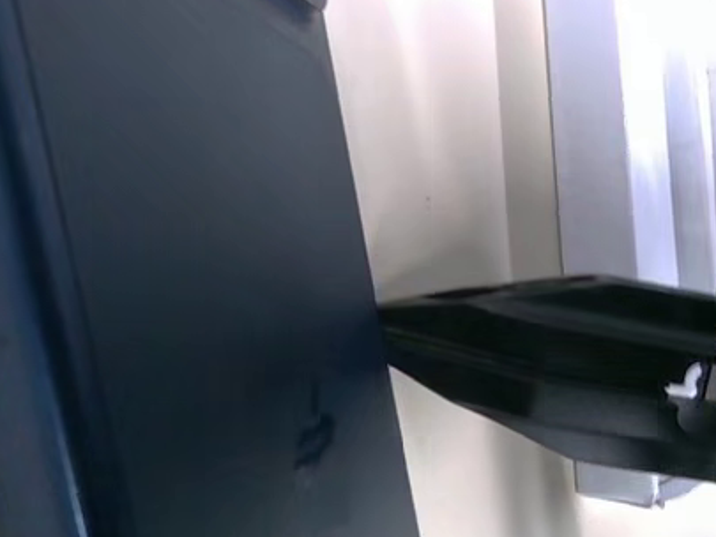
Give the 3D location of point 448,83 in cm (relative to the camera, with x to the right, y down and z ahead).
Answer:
(2.0, -4.0, 15.1)

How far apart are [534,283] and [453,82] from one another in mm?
56

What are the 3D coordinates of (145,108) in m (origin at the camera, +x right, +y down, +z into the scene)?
(-0.020, -0.015, 0.070)

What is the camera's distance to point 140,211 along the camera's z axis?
2.62 inches

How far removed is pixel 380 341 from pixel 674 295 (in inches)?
2.00

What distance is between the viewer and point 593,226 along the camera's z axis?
0.175m

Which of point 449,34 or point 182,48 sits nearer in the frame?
point 182,48

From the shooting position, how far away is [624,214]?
17.2cm

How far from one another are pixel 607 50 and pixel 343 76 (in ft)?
0.277

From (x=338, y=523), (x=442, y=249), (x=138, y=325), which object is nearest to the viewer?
(x=138, y=325)

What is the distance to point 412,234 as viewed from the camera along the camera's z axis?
0.449 feet

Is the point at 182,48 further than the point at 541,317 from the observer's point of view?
No

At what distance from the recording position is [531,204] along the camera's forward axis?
171 mm

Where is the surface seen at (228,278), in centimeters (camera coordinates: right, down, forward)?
(-1.4, 0.1, 7.9)

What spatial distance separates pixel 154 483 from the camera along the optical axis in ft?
0.207

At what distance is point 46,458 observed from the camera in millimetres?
57

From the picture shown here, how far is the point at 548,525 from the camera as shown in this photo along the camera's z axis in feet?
0.551

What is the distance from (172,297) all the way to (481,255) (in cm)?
9.8

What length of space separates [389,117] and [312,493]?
7.6 cm

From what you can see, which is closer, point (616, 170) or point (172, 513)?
point (172, 513)

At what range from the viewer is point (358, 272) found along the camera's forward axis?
11.1cm

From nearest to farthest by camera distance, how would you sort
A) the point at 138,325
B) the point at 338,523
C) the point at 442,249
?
the point at 138,325 → the point at 338,523 → the point at 442,249

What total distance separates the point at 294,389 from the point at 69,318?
0.116 ft
